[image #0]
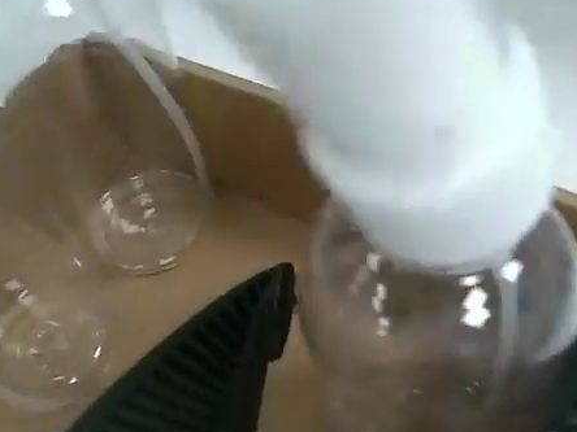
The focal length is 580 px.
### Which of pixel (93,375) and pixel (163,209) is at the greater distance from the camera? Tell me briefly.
Pixel (163,209), it's more distant.

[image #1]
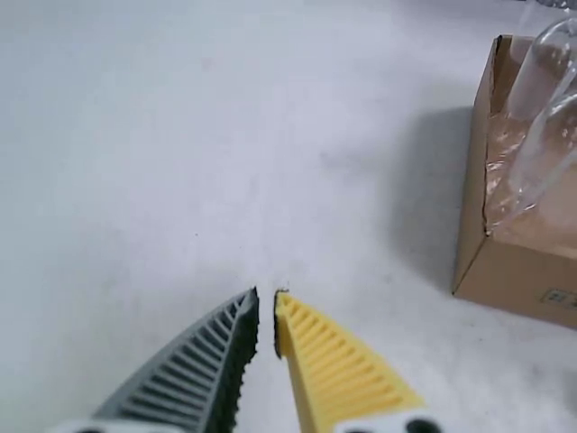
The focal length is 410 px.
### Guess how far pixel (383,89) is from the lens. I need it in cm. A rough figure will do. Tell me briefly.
The depth is 28 centimeters.

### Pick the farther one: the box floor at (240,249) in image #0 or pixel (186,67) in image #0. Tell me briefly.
The box floor at (240,249) in image #0, it's more distant.

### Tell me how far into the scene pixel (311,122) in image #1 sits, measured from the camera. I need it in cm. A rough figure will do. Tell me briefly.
It's roughly 26 centimeters from the lens.

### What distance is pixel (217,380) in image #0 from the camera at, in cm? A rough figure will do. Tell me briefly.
9 centimeters from the camera.

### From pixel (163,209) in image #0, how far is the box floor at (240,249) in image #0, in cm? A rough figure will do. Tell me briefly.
Roughly 3 centimeters in a straight line.

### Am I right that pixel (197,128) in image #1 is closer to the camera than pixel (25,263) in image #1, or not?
no

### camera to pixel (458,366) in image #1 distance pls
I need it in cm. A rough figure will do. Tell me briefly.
Around 17 centimeters.

